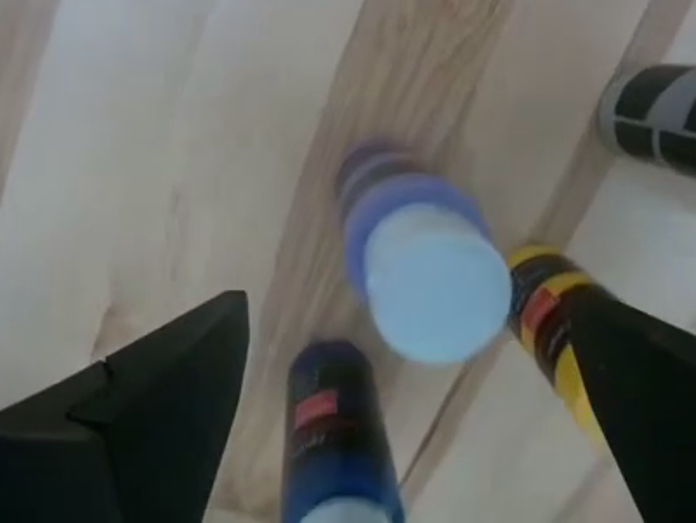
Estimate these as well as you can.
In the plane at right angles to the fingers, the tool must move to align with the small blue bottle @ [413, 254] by 3 mm to the left and 15 mm up.
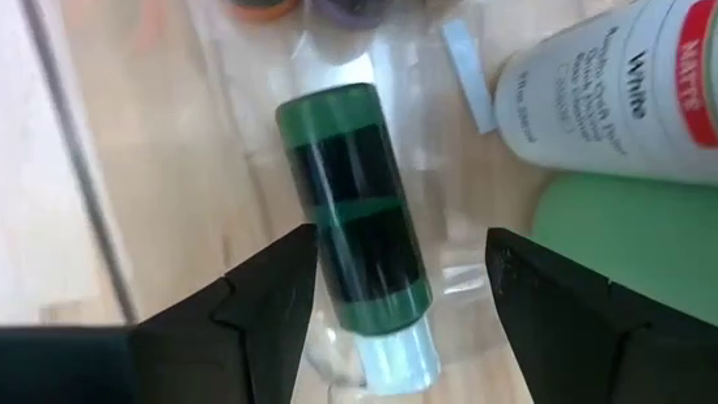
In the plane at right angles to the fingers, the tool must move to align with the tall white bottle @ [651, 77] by 49 mm to the right and 43 mm up.
